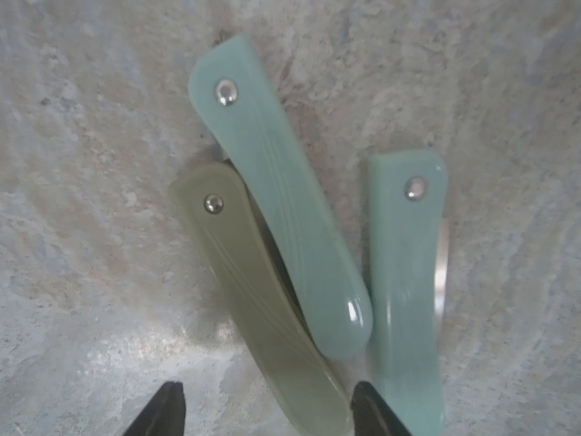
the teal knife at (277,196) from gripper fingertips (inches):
2
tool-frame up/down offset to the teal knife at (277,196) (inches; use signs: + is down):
-2
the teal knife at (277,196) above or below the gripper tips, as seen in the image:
above
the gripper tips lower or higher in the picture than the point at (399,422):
higher
